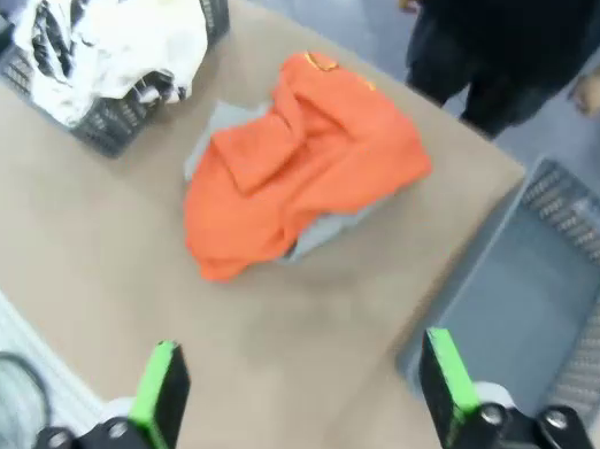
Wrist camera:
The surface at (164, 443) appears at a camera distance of 0.104 metres.
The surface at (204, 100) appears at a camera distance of 0.564 metres.
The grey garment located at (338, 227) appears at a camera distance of 0.483 metres.
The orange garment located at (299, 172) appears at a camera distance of 0.462 metres.
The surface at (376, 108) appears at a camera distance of 0.475 metres.
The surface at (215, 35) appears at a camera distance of 0.567 metres.
